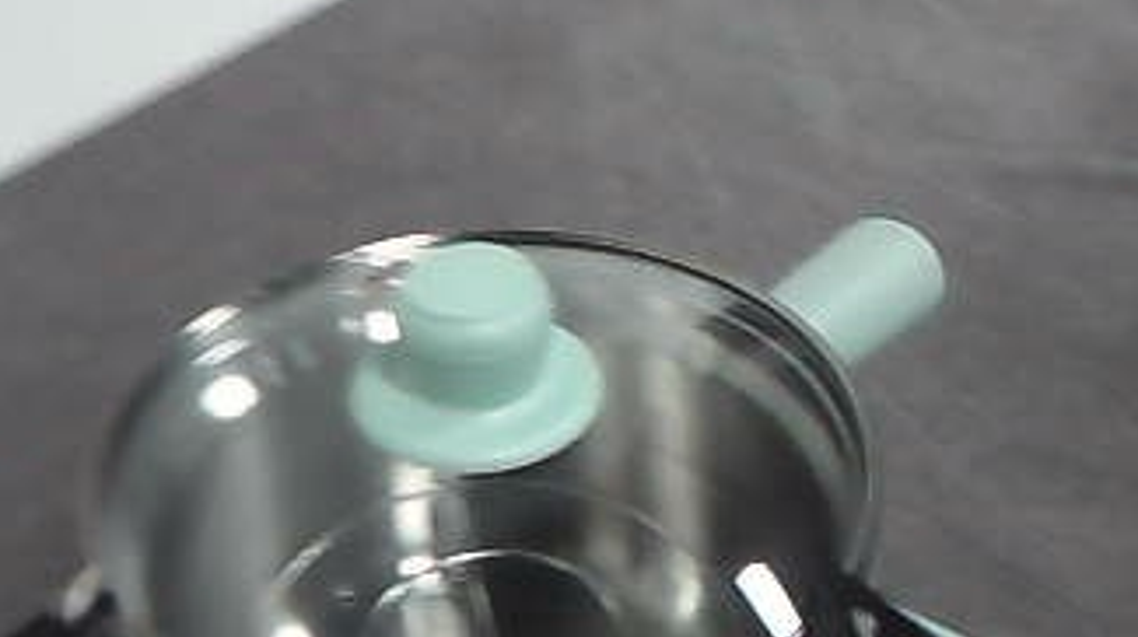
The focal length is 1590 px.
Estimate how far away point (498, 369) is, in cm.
29.7
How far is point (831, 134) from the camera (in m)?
0.703
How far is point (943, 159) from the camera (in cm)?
68.0
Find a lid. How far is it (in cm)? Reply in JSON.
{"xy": [488, 425], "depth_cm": 30.0}
